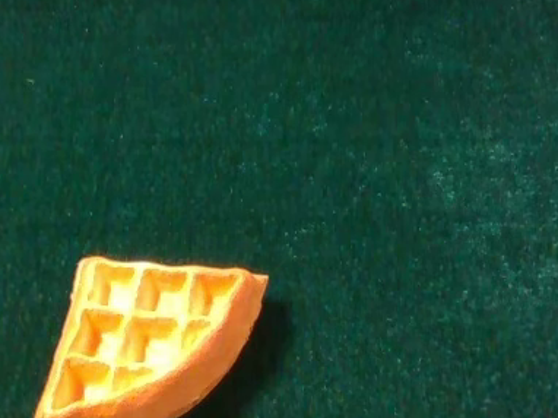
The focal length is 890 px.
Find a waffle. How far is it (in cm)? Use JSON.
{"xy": [149, 347], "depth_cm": 37.2}
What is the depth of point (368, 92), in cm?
49.5
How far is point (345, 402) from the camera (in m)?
0.383
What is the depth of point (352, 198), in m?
0.450
